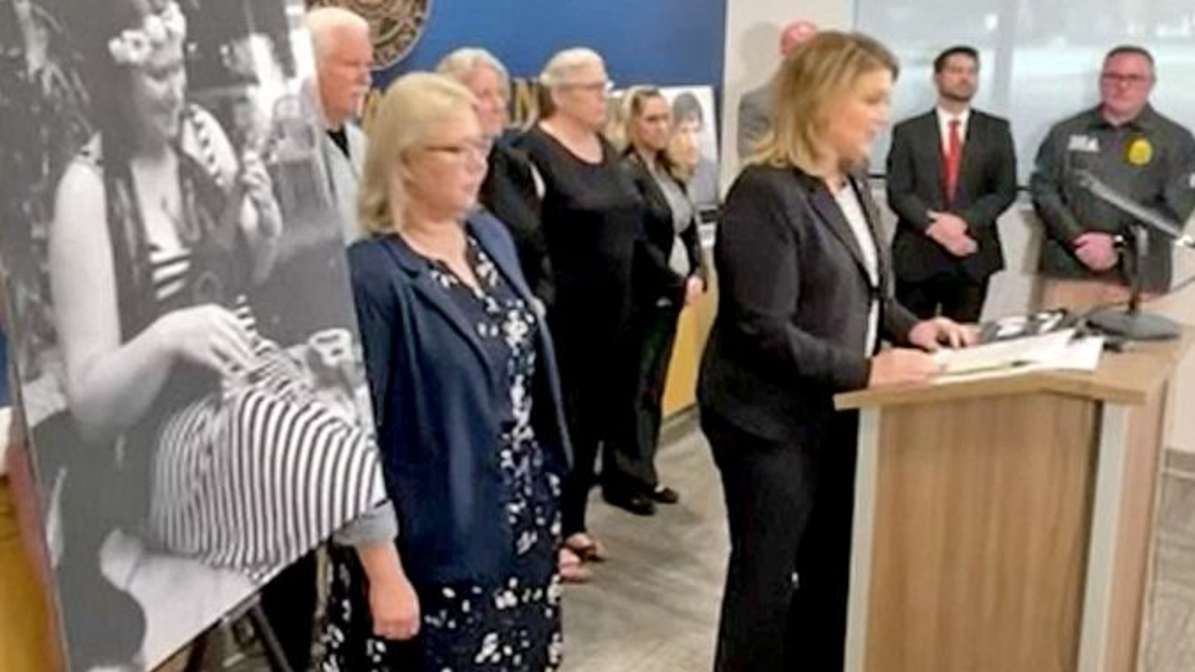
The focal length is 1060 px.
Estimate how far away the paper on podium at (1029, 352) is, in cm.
192.3
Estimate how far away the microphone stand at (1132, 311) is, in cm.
203.3
